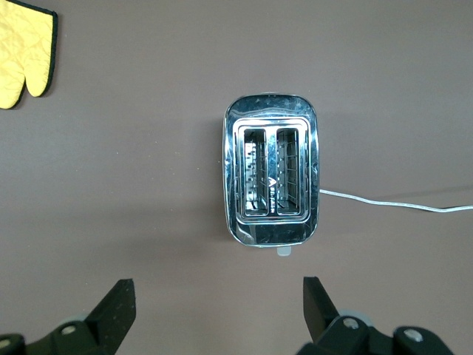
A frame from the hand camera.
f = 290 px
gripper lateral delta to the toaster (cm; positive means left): -6.5
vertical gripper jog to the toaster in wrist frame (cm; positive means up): 5.1
